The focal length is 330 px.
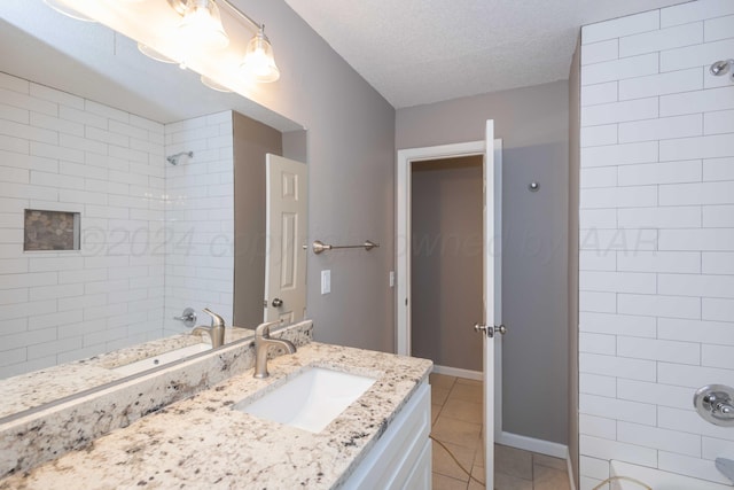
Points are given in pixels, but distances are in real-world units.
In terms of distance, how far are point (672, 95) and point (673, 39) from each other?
0.24 meters

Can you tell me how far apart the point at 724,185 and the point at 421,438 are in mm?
1577

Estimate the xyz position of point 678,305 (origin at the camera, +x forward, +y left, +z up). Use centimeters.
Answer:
(142, -133, -26)

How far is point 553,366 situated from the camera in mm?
2062

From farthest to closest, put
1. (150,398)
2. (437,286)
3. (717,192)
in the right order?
(437,286), (717,192), (150,398)

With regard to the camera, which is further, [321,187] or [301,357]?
[321,187]

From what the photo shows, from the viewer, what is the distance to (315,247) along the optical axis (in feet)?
5.18

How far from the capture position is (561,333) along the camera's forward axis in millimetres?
2043

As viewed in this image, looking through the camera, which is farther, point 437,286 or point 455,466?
point 437,286

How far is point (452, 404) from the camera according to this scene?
269 cm

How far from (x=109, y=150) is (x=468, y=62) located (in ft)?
5.81

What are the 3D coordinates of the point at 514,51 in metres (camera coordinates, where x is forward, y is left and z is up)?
(1.74, -0.77, 1.02)

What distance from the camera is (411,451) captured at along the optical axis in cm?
103

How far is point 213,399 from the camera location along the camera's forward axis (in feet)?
3.05

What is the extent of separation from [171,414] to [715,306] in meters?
2.01

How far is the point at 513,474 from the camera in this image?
1909 millimetres

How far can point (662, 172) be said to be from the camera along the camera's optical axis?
1.44 meters

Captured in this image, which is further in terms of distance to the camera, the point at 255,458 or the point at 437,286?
the point at 437,286

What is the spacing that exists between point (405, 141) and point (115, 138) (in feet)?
6.44

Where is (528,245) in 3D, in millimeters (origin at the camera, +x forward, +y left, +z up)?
(2135, -1038, 0)

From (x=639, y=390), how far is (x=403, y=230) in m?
1.57

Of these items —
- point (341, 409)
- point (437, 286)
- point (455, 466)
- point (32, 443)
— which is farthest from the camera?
point (437, 286)

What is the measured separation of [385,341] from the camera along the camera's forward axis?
7.75ft
